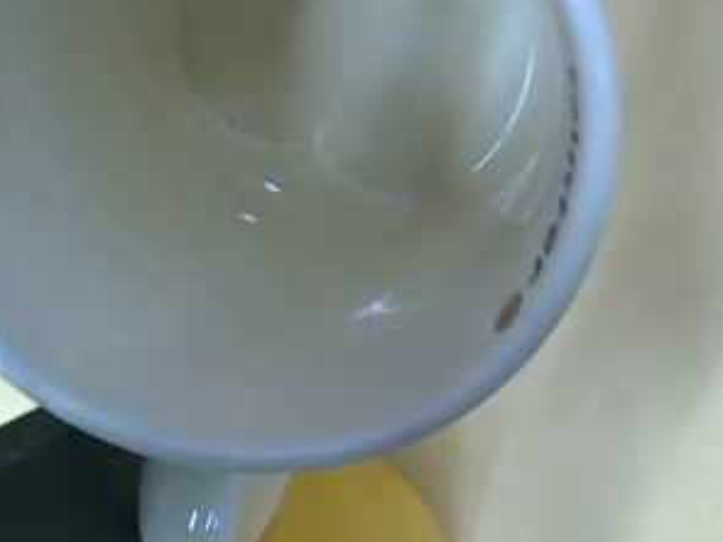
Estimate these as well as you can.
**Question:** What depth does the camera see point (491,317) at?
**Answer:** 111 mm

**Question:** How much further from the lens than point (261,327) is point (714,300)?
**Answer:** 60 mm

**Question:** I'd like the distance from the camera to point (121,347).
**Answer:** 122 mm

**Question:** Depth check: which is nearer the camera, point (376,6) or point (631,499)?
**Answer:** point (376,6)

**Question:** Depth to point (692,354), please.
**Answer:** 199 mm

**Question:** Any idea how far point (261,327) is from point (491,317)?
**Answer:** 38 mm

